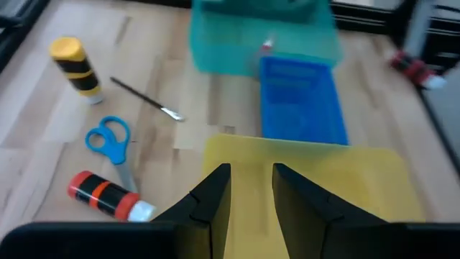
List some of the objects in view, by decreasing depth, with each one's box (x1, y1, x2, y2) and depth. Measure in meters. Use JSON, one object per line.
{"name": "teal plastic bin", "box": [190, 0, 341, 76], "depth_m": 0.460}
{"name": "red black striped bottle", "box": [390, 51, 446, 89], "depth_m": 0.457}
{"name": "blue plastic bin", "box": [260, 57, 349, 145], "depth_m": 0.405}
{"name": "black paintbrush", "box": [110, 77, 185, 122], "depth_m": 0.355}
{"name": "yellow plastic bin", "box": [203, 135, 425, 259], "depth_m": 0.334}
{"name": "blue scissors", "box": [85, 116, 137, 193], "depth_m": 0.310}
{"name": "yellow black striped bottle", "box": [50, 37, 103, 104], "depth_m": 0.268}
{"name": "red black striped bottle", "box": [68, 171, 156, 222], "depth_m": 0.260}

